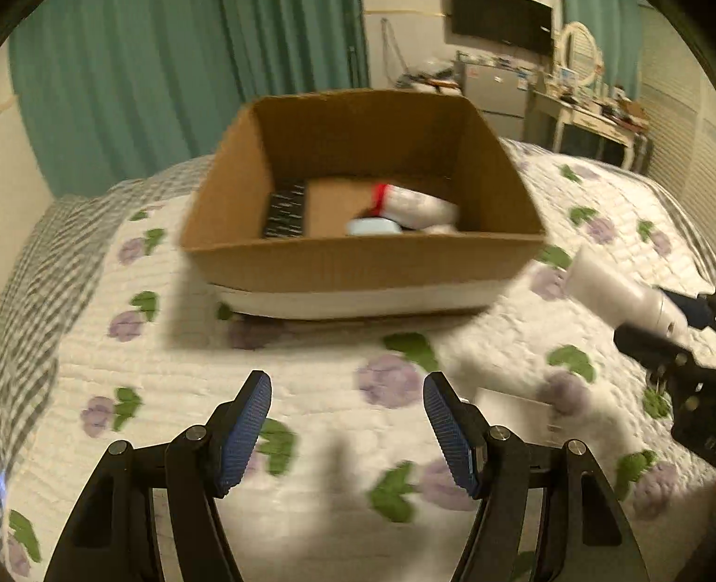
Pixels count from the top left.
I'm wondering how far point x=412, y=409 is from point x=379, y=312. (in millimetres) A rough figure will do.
71 millimetres.
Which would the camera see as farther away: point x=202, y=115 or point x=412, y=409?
Point x=202, y=115.
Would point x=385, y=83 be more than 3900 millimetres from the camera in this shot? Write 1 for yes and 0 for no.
0
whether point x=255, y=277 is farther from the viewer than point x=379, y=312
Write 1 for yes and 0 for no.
0
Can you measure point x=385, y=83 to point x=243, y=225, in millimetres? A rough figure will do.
1919 millimetres.
